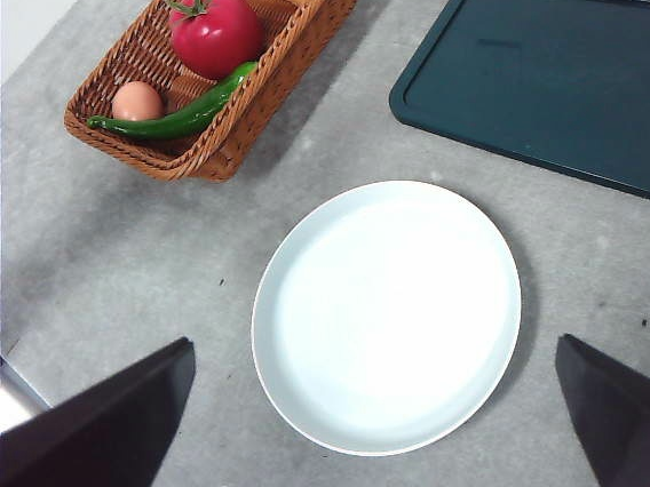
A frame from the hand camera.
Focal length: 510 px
Query: Quick sanity check: is the wicker basket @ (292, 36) closer than 0.2 meters to the end effector tips?
Result: no
Query: Follow the gripper's pointing line: does it get within 0.047 meters of the plate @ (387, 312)?
Result: no
Query: From the camera, how far is the brown egg, in m? Reply in plain English.
Result: About 0.480 meters from the camera.
Query: How far does the dark green tray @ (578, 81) sit from the gripper fingertips, in m? Reply in plain English.
Result: Close to 0.329 meters.
Query: What would it take, sideways and vertically, for the arm to point at the brown egg, in m? Reply in plain English.
Result: Just 0.221 meters left and 0.007 meters up.
Query: For the fingers to point straight at the red tomato, how much horizontal and vertical travel is needed, in m? Reply in plain English.
Result: Move the gripper 0.141 meters left and 0.070 meters up.
Query: The green chili pepper: nearer than 0.2 meters to the end effector's fingertips?
Result: no
Query: What is the depth gap between the gripper fingertips and the red tomato, along the approach direction only, in m? Reply in plain English.
Result: Around 0.386 meters to go.
